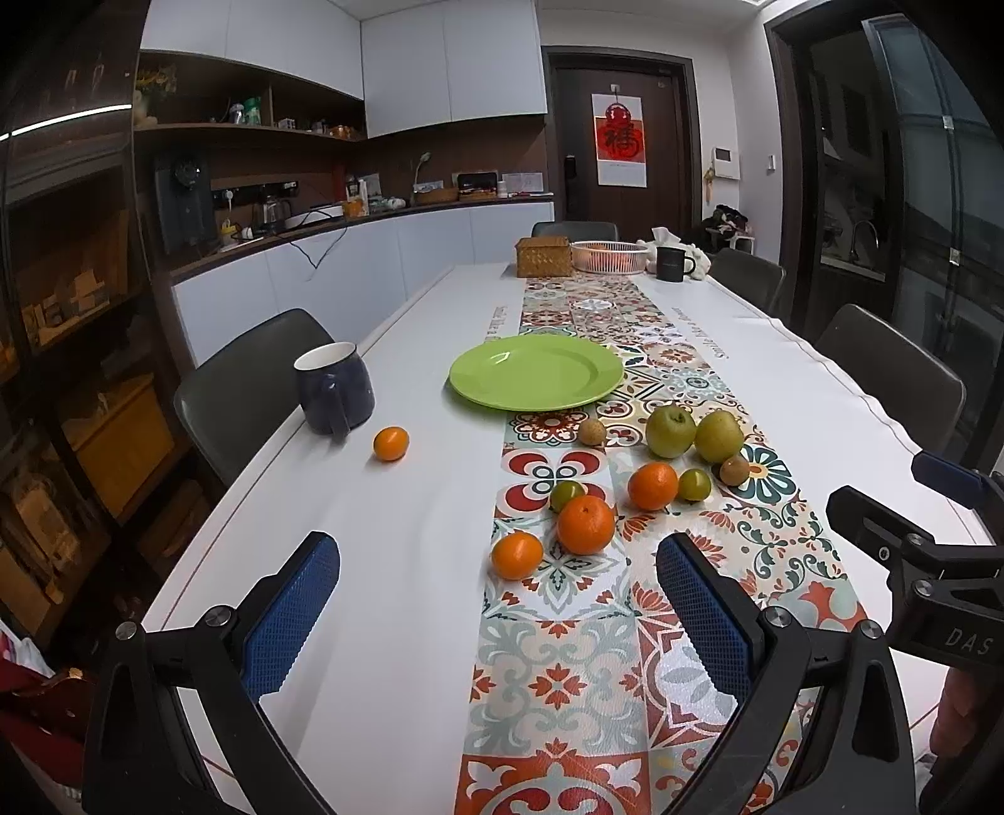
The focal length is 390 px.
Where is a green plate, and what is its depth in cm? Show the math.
Position in the image: (537, 372)
Endpoints: (448, 372), (623, 372)
Size in the image = 623 - 448 = 175 px
Real size: about 21.7 cm
Depth = focal length * real size / size in the image = 390 * 21.7 / 175 = 48.4 cm
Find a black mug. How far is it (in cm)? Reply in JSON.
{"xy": [672, 264], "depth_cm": 94.3}
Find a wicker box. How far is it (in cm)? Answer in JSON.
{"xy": [543, 256], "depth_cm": 100.8}
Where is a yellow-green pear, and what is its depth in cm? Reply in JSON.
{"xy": [719, 436], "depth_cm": 30.3}
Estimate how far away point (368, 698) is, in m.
0.18
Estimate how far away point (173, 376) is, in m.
0.77
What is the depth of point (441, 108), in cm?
153.5
